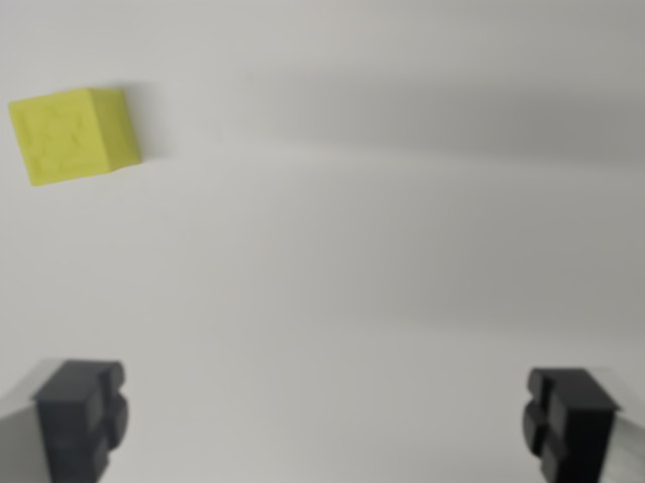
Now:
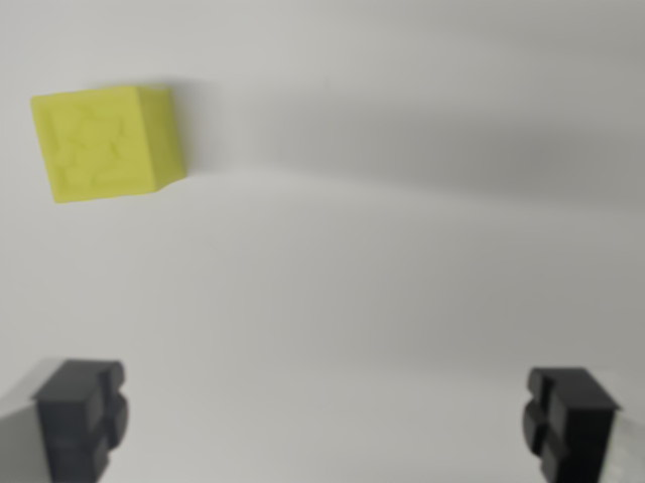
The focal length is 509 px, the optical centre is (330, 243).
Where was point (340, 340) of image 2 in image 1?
[282, 292]
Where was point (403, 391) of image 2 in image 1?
[340, 333]
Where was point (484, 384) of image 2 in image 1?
[407, 323]
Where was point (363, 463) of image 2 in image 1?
[312, 397]
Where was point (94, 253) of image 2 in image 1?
[72, 230]
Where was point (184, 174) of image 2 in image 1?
[140, 159]
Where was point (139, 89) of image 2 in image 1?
[92, 90]
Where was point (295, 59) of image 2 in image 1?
[223, 59]
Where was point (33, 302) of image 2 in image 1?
[25, 275]
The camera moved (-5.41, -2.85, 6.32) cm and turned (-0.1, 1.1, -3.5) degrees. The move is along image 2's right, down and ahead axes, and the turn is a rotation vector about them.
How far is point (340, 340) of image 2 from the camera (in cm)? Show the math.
Match in image 1: (282, 292)
Lens distortion: small
Without the rotation = (282, 292) rotated by (0.1, -1.1, 3.5) degrees = (269, 288)
Parallax in x = 269 - 340 = -71 px
Pixels from centre = 269 - 330 = -61 px
Depth = (focal length * move right - pixels from centre * move ahead) / parallax = (509 * (-5.41) - (-61) * 6.32) / (-71) = (-2753.69 - (-385.52)) / (-71) = -2368.17 / (-71) = 33.4 cm
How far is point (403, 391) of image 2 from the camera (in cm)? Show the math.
Match in image 1: (340, 333)
Lens distortion: small
Without the rotation = (340, 333) rotated by (0.1, -1.1, 3.5) degrees = (325, 332)
Parallax in x = 325 - 403 = -78 px
Pixels from centre = 325 - 330 = -5 px
Depth = (focal length * move right - pixels from centre * move ahead) / parallax = (509 * (-5.41) - (-5) * 6.32) / (-78) = (-2753.69 - (-31.6)) / (-78) = -2722.09 / (-78) = 34.9 cm
